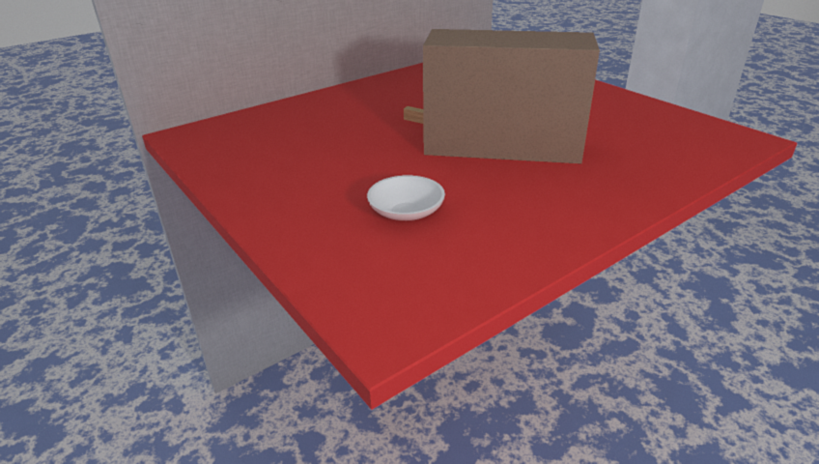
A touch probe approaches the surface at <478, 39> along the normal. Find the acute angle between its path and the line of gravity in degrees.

Approx. 0°.

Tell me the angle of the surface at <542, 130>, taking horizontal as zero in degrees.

Approx. 90°.

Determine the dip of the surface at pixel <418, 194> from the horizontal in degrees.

Approx. 34°.

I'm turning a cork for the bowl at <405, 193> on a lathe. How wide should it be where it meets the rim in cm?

Approx. 9.8 cm.

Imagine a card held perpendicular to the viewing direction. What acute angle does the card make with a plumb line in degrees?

Approx. 34°.

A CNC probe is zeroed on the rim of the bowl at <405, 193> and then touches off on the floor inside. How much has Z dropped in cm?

Approx. 2.7 cm.

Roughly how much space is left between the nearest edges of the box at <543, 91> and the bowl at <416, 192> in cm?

Approx. 12.7 cm.

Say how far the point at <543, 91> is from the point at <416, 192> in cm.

Approx. 24.7 cm.

